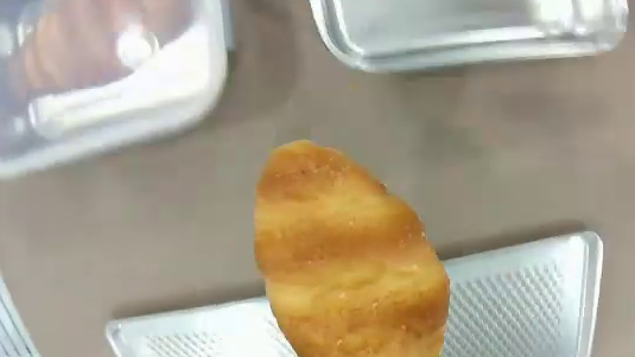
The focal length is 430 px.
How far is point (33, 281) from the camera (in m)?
0.291
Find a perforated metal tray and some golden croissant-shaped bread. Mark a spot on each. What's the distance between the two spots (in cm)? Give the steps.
Perforated metal tray: pixel (525, 299), depth ≈ 33.2 cm
Golden croissant-shaped bread: pixel (356, 278), depth ≈ 10.5 cm
Offset in the image plane ≈ 13.8 cm
Depth offset = 33.2 − 10.5 = 22.7 cm
Straight-line distance = √(offset in the image plane² + depth offset²) = √(13.8² + 22.7²) = 26.6 cm
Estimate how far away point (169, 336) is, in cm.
31.7
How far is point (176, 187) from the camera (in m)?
0.278
